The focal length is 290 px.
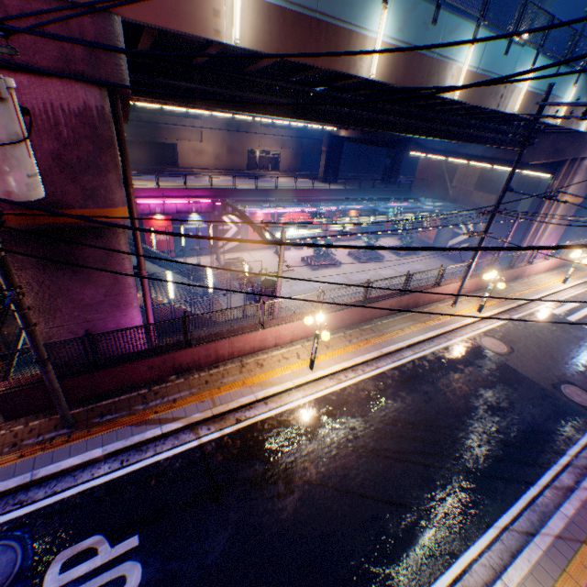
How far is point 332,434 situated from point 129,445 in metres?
5.52

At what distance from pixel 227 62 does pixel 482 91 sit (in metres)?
11.5

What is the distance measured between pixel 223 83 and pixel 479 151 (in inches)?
958

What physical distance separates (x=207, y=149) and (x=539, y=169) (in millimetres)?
42533

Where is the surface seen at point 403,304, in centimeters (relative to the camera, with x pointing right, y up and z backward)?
(544, -52, -1457)

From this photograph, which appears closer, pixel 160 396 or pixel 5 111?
pixel 5 111

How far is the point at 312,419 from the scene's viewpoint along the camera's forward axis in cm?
909

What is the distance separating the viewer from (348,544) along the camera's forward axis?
6.44 metres

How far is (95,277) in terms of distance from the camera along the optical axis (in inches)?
340

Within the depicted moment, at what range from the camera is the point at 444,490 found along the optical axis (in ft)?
25.2

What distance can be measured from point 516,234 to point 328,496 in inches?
1896

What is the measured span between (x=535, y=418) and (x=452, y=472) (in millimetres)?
4441

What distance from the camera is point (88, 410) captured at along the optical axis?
327 inches

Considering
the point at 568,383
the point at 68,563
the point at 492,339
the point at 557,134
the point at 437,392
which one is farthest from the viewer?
the point at 557,134

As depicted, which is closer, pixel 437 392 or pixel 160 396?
pixel 160 396

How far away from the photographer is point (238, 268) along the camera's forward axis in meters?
28.3

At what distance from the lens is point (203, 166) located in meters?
47.4

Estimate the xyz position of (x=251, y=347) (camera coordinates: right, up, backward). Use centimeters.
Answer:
(-154, -198, -1084)

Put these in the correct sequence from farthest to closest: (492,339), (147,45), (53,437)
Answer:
(492,339)
(147,45)
(53,437)

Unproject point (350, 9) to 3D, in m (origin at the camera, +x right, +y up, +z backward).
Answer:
(1.79, 8.86, -9.16)

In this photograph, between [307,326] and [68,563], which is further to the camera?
[307,326]

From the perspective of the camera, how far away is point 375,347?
12211 millimetres

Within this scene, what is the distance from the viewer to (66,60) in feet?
20.4
